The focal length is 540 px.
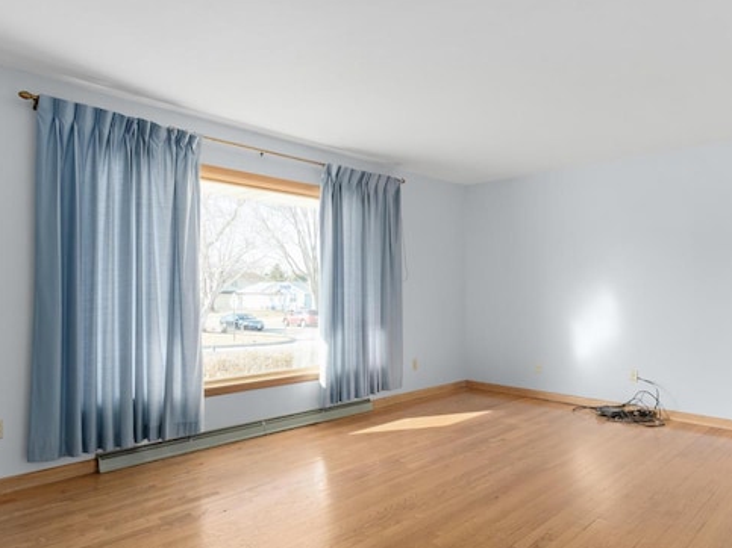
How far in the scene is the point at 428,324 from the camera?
6.00 m

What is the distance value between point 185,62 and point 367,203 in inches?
96.5

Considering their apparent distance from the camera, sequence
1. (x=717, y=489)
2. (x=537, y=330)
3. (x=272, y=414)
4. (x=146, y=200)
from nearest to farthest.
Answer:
(x=717, y=489), (x=146, y=200), (x=272, y=414), (x=537, y=330)

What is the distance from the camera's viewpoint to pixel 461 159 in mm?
5222

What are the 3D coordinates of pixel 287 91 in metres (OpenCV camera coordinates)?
(-0.50, -1.17, 3.49)

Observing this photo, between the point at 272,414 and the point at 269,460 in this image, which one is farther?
the point at 272,414

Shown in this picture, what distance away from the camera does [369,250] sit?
17.1 feet

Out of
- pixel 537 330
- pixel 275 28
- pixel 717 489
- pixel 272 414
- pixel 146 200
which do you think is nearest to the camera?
pixel 275 28

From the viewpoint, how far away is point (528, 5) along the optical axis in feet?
7.79

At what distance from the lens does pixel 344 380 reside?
493 cm

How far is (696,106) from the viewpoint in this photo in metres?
3.67

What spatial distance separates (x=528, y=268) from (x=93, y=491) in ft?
14.9

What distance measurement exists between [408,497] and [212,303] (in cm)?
217

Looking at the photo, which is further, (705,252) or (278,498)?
(705,252)

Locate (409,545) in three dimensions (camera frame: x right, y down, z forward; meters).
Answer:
(0.20, 1.24, 2.46)

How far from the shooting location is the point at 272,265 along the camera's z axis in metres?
4.70

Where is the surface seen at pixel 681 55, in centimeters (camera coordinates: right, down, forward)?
(169, -117, 286)

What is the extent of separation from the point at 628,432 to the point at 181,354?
3.54m

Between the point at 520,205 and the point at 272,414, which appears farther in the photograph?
the point at 520,205

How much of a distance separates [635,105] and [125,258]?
3575 millimetres

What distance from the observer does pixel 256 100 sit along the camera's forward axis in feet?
12.0

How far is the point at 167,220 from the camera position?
3794mm

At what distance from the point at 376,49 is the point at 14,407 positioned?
2.87 metres
